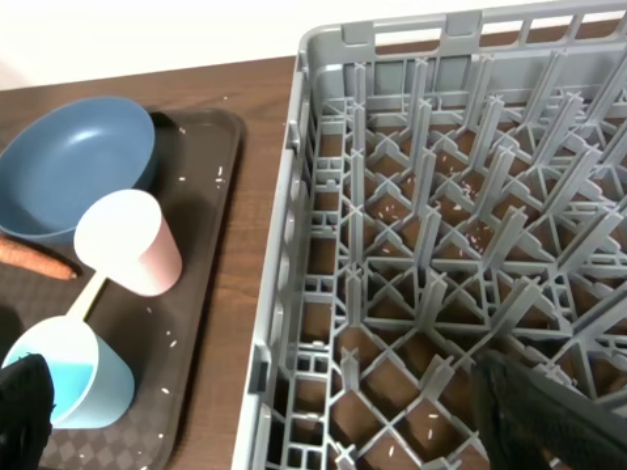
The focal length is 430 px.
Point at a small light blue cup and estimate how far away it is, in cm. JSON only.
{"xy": [101, 393], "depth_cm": 30.1}
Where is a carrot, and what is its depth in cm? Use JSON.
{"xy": [4, 250], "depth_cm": 44.8}
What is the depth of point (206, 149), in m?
0.495
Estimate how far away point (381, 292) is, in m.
0.344
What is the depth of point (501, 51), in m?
0.405
